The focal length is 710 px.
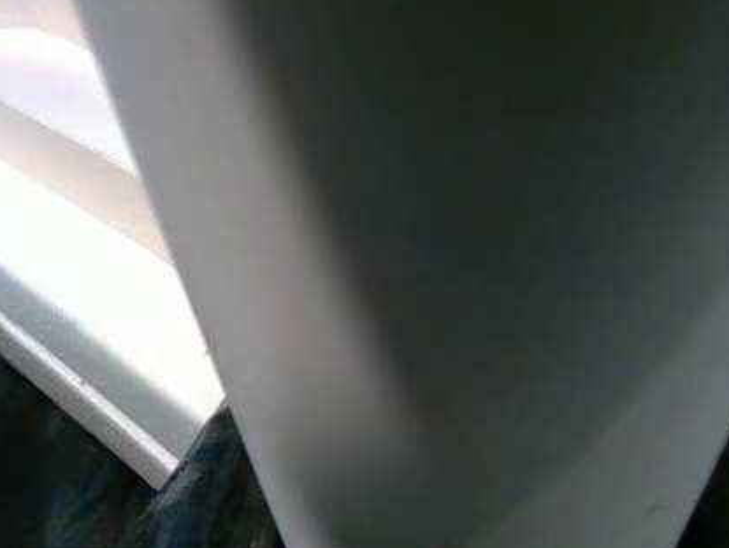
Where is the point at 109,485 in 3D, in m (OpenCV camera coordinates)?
(-0.056, 0.047, 0.158)

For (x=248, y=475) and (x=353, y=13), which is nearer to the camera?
(x=353, y=13)

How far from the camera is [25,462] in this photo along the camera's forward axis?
0.536ft

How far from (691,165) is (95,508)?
148 mm

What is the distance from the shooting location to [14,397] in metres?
0.17

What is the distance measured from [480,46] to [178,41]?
0.066ft

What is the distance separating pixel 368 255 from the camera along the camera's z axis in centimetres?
4.8

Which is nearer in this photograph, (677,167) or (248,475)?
(677,167)

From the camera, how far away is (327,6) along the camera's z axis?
0.132 feet

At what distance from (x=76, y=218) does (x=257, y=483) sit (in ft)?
0.56

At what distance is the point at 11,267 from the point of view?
0.20 meters

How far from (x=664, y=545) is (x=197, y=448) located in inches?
1.75

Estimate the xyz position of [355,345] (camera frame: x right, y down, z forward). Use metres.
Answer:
(-0.001, 0.005, 0.053)

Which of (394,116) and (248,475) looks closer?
(394,116)

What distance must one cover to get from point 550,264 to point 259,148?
0.02 m

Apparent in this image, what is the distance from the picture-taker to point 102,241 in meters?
0.20

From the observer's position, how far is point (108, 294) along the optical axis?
189 mm

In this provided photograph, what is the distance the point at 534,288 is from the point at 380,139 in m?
0.01

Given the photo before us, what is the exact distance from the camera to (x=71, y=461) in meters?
0.16

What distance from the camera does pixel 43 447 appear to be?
0.544 feet

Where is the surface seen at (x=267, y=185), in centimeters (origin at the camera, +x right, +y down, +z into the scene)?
(-0.7, -0.6, 4.9)
